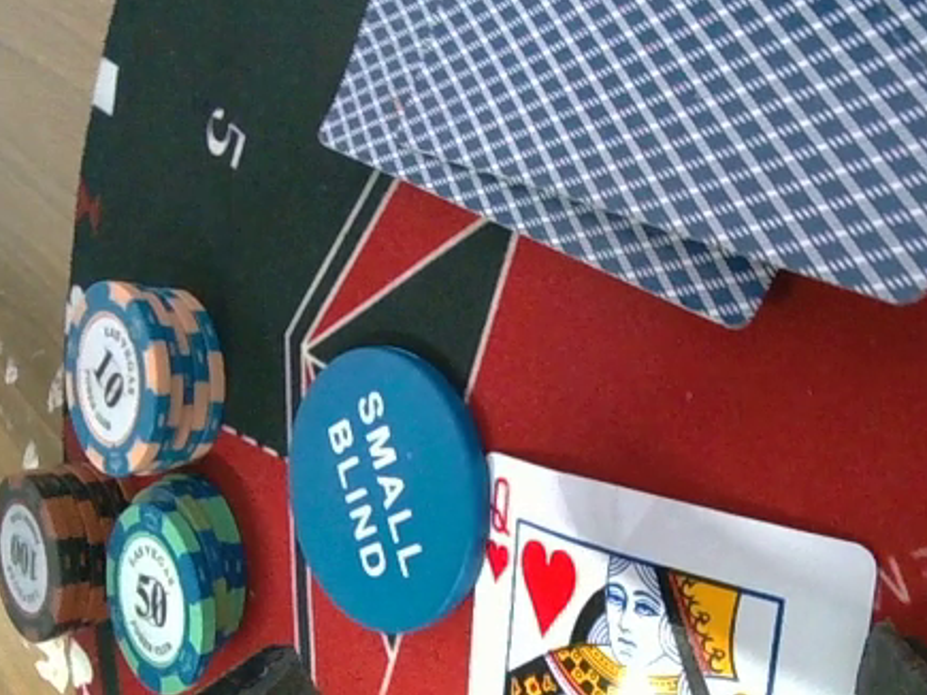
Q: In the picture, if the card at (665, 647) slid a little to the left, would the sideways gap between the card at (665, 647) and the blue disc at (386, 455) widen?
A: no
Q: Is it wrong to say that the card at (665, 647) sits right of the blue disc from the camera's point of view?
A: no
